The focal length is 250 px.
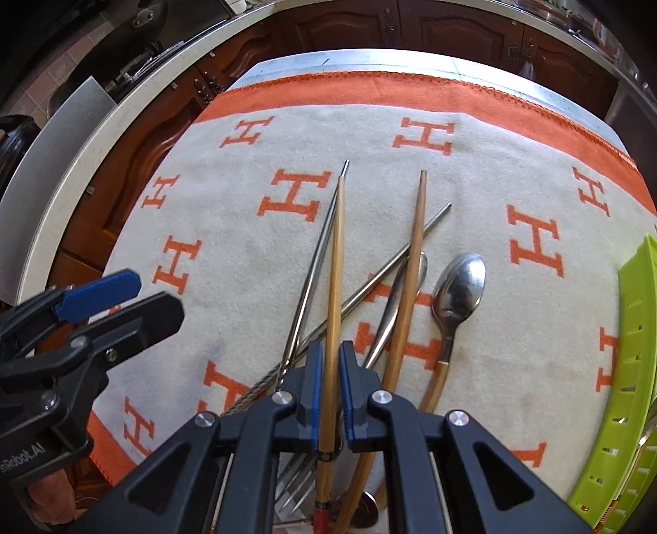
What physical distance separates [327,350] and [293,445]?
5.9 centimetres

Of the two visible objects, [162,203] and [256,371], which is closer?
[256,371]

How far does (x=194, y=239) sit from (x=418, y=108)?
0.751 feet

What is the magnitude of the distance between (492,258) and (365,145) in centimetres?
12.6

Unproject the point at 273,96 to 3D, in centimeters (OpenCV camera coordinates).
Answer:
(-6.7, -22.2, 23.4)

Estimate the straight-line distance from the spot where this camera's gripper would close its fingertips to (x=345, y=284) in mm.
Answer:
38

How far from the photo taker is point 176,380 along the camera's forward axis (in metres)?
0.143

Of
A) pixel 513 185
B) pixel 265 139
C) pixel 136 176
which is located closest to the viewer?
pixel 513 185

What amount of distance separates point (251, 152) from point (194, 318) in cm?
15.3

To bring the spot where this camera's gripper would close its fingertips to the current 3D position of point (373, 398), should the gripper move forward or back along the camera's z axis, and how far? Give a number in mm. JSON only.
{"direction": "back", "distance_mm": 52}

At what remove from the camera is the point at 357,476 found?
0.099 metres

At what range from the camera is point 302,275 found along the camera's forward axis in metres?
0.149

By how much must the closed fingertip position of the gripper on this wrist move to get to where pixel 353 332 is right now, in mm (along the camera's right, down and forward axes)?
(12, -10, 3)

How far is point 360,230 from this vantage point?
0.150 meters

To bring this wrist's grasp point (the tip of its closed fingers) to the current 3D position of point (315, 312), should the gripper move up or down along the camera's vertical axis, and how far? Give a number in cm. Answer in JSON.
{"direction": "up", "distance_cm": 2.0}

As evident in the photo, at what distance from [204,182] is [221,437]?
217 millimetres

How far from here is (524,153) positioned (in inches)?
5.71

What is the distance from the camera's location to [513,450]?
88 millimetres

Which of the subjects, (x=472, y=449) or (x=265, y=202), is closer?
(x=472, y=449)

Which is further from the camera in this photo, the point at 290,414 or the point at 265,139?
the point at 265,139

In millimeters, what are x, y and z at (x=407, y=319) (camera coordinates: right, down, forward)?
(40, 19, 124)

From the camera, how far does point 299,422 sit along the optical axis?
70 mm

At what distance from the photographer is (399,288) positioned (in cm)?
13.3

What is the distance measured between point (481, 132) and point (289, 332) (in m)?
0.220

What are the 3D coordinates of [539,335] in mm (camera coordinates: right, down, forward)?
(123, 31, 106)

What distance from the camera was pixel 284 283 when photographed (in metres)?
0.150

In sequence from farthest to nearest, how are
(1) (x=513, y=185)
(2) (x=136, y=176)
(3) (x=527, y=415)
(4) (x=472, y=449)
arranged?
(2) (x=136, y=176), (1) (x=513, y=185), (3) (x=527, y=415), (4) (x=472, y=449)
